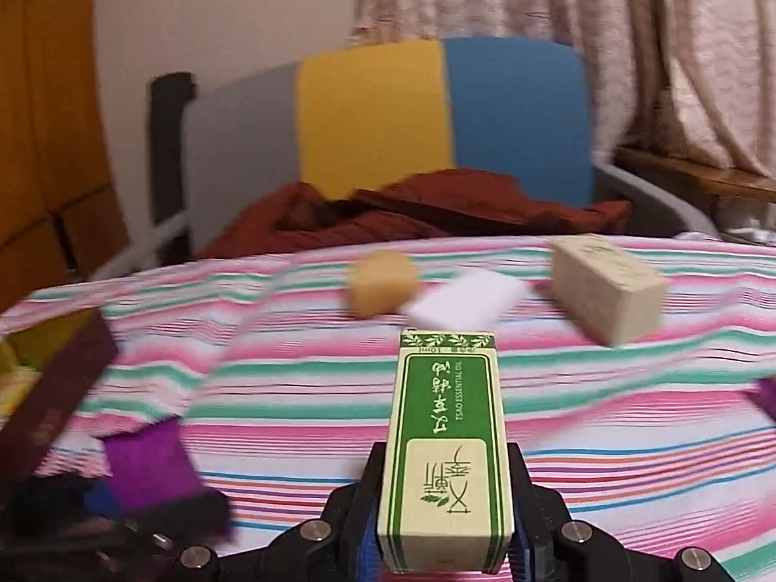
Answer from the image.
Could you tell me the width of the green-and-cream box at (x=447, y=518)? Approx. 3.0 centimetres
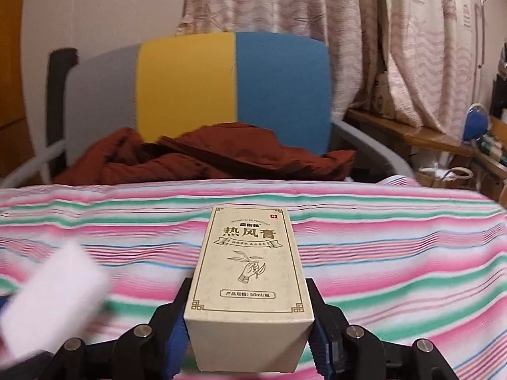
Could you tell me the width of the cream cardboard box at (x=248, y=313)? Approx. 5.0 centimetres
